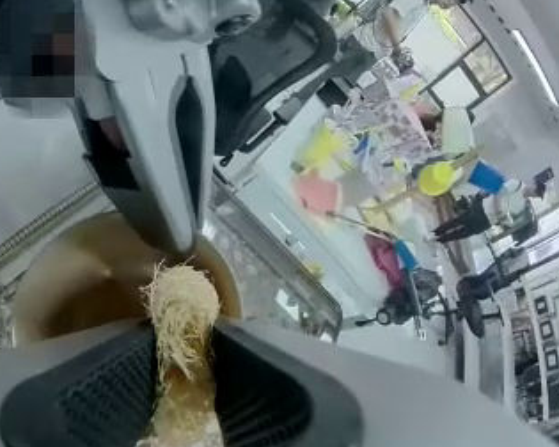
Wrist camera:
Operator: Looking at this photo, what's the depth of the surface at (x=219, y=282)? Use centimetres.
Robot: ~14 centimetres
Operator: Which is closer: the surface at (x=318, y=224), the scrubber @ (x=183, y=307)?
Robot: the scrubber @ (x=183, y=307)
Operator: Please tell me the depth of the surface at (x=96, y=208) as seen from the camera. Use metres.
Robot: ~0.37 metres
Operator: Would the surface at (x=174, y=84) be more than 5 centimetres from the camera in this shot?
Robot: yep
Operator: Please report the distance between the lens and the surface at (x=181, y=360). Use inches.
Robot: ~3 inches
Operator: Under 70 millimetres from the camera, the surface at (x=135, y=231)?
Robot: nope
